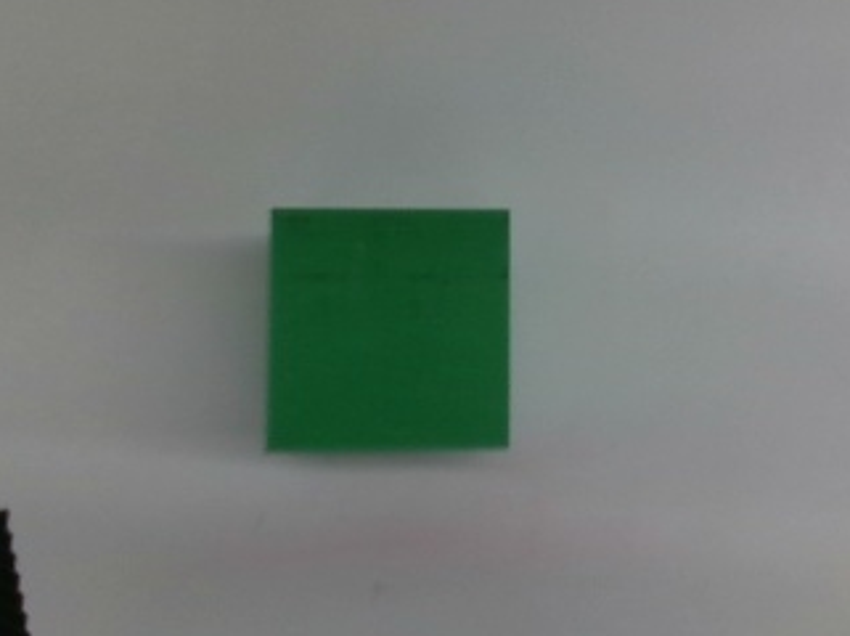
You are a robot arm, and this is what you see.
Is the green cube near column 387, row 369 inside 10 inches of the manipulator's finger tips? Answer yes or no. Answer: Yes.
